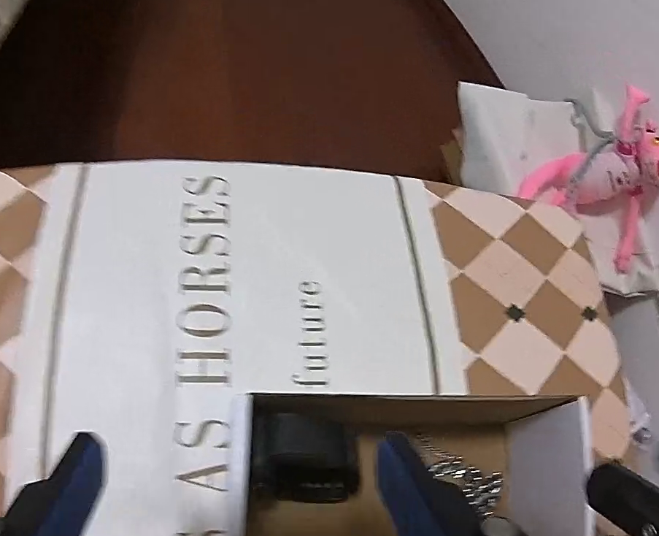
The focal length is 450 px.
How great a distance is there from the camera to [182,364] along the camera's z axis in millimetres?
228

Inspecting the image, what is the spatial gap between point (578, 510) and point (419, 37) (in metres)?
1.414

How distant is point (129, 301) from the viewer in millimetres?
237

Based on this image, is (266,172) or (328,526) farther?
(266,172)

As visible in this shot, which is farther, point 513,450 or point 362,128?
point 362,128

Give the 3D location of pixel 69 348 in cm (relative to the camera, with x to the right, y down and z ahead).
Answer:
(-14.2, 4.3, 21.4)

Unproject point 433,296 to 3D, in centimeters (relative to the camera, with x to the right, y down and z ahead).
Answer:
(6.8, 1.7, 28.8)

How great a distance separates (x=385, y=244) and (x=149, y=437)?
18.9 cm

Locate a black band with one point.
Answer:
(304, 461)

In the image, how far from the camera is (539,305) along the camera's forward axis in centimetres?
31.0

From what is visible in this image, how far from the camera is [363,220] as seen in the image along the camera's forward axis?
0.303m

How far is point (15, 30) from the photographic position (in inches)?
37.50

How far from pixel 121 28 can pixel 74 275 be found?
1111 millimetres

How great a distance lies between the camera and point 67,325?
22.0 cm

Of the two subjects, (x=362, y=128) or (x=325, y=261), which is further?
(x=362, y=128)

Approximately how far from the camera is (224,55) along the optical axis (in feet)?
3.380

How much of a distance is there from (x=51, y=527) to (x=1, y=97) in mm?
1158

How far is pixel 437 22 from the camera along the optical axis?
4.491ft
